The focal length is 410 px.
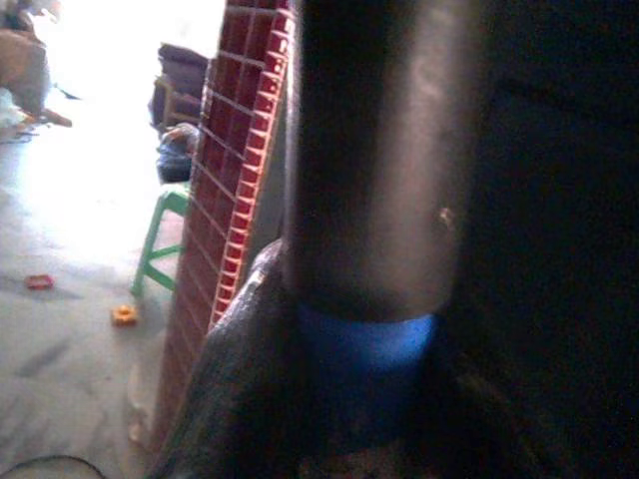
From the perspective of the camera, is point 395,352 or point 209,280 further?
point 209,280

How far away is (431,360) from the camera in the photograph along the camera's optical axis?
64 mm

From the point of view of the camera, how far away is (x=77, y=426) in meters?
0.93

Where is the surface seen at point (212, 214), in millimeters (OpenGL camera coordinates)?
(-134, 24, -502)

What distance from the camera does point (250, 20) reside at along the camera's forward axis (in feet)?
1.41

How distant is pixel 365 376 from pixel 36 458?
1.09 meters

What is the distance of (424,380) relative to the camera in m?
0.06

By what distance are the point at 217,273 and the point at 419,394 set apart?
45.2 cm

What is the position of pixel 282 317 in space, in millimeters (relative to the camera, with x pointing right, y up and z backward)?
(-6, -13, -60)

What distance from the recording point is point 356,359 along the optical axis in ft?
0.20

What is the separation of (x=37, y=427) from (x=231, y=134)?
2.911ft

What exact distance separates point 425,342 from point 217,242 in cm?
45.2

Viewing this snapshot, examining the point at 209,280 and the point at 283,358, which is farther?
the point at 209,280

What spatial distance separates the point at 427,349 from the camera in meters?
0.06

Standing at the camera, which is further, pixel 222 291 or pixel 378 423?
pixel 222 291

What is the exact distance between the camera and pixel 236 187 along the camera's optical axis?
1.456 feet

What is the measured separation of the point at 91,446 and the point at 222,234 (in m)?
0.75

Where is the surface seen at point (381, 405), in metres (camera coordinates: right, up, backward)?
(0.010, -0.027, -0.064)

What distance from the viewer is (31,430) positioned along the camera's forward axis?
900mm

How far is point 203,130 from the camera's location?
1.721 feet
